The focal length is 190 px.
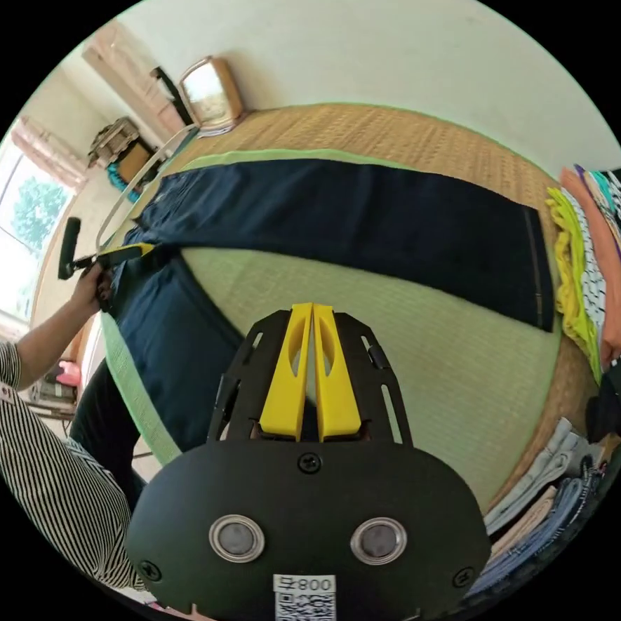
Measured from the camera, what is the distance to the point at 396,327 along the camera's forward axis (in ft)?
0.591

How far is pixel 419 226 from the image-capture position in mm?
199

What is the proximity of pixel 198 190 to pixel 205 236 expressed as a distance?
19.4 cm

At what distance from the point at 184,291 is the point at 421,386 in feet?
1.147

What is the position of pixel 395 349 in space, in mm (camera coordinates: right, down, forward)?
(81, 38, 175)

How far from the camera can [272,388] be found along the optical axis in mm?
70

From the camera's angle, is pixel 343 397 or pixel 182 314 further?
pixel 182 314

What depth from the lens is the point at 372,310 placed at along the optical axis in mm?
192

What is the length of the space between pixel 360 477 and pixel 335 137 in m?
0.460

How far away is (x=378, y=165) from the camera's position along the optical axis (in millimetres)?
242

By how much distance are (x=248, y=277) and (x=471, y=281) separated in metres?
0.268

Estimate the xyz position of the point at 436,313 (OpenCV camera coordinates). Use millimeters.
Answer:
(126, 3, 171)

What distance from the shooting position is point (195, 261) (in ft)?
0.967

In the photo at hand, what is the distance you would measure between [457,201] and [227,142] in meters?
0.615

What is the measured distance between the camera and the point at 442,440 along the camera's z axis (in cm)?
13.5

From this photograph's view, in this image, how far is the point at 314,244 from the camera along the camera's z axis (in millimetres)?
233

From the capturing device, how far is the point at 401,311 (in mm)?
182

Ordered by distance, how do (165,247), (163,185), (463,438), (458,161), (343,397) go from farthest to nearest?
(163,185) > (165,247) > (458,161) > (463,438) > (343,397)

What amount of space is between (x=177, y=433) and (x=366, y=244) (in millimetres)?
366

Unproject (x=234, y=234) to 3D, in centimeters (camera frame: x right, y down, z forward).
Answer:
(-12.0, -12.0, 28.0)

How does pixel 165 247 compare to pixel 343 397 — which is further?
pixel 165 247

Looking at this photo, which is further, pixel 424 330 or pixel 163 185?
pixel 163 185

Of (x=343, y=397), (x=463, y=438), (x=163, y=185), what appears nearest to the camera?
(x=343, y=397)
